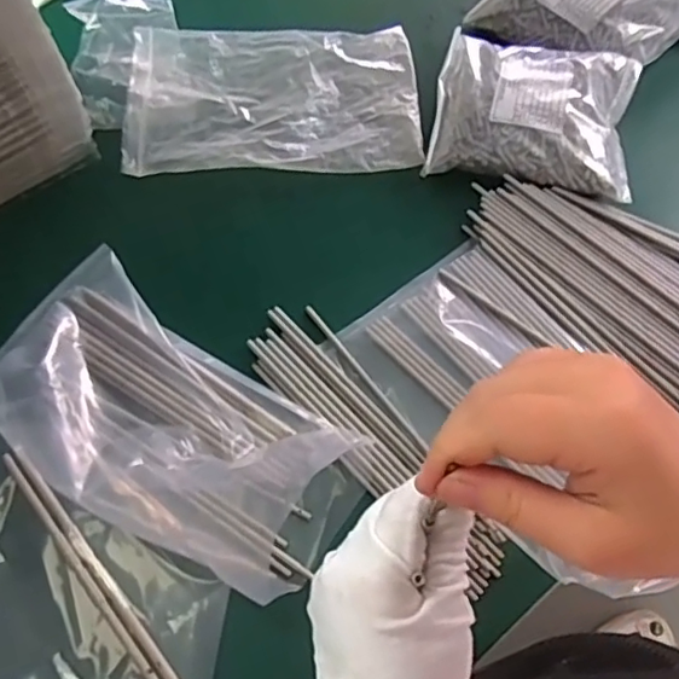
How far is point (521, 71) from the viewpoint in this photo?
677 millimetres

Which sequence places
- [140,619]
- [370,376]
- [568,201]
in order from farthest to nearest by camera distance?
[568,201] > [370,376] > [140,619]

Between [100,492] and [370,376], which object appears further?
[370,376]

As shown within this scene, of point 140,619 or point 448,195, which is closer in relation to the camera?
point 140,619

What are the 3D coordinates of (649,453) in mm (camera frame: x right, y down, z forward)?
(98, 36, 219)

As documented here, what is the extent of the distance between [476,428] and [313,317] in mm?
377

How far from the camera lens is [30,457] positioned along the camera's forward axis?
523mm

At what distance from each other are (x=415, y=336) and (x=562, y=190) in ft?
0.669

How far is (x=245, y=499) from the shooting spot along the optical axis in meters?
0.528

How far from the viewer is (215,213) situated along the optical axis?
26.07 inches

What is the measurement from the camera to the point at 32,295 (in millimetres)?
642

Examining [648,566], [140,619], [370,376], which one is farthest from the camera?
[370,376]

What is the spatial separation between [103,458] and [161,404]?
6.0 cm

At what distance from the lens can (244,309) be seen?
0.643 meters

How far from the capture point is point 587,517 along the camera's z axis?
232mm

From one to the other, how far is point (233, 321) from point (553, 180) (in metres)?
0.325

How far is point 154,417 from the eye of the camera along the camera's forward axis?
552 millimetres

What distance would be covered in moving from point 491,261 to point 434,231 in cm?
6.6

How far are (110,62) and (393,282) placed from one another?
14.37 inches

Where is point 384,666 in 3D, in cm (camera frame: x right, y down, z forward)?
(1.8, 12.6, 26.8)

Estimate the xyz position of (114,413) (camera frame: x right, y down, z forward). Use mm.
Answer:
(-178, 59, 548)

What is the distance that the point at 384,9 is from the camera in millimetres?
766

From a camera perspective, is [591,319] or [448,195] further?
[448,195]
